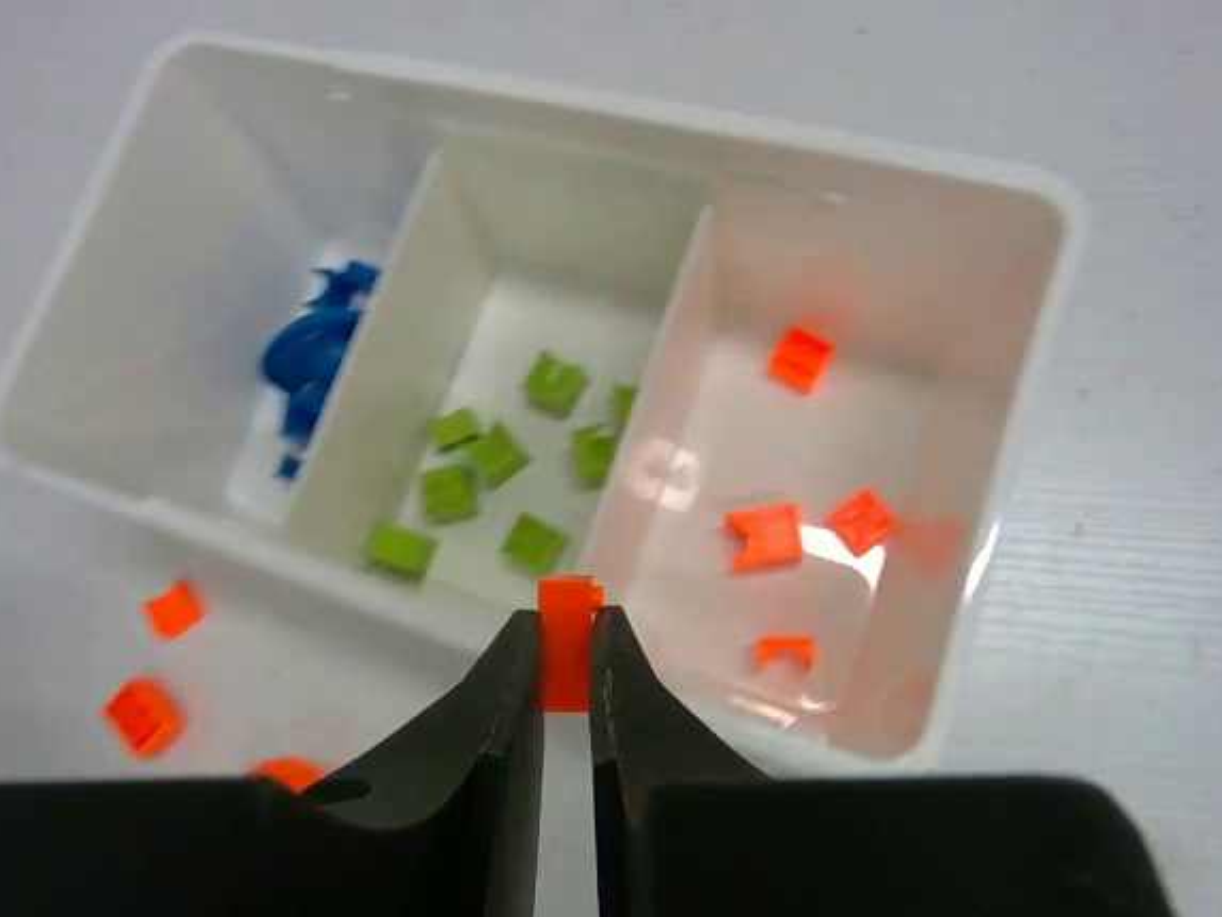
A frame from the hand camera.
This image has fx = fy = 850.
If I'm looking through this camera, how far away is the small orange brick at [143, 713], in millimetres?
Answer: 295 mm
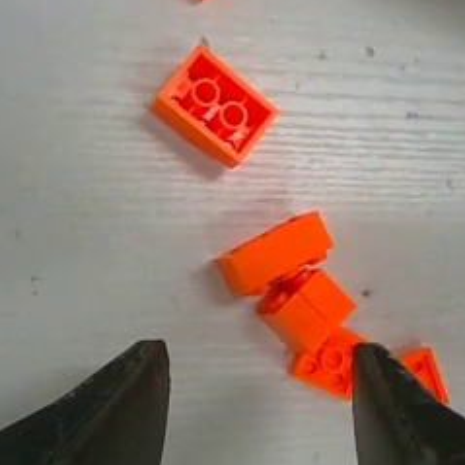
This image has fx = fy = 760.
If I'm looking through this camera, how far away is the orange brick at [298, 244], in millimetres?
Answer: 175 mm
